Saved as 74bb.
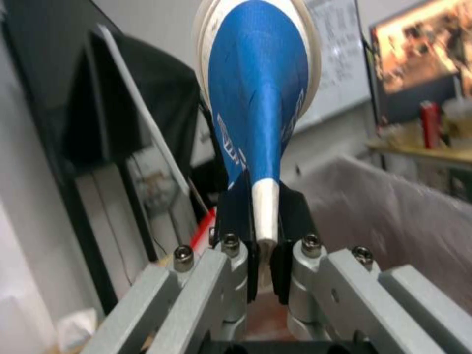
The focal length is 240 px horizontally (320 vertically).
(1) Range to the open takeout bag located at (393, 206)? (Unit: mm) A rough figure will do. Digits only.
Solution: 270
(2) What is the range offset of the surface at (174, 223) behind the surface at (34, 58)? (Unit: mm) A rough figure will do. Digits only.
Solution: 1134
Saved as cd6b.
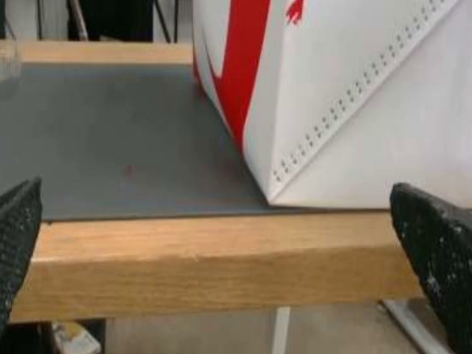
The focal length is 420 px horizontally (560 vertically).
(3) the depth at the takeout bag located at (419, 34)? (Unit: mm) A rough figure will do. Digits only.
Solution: 200
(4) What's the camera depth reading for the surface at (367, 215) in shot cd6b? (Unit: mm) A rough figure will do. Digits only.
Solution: 212
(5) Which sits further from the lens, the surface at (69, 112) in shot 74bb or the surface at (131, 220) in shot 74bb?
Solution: surface at (131, 220) in shot 74bb
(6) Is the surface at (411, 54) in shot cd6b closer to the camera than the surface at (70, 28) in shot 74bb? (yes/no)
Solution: yes
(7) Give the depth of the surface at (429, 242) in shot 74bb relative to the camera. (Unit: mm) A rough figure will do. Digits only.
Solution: 231
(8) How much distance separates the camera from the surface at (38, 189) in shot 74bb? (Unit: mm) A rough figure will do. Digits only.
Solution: 773
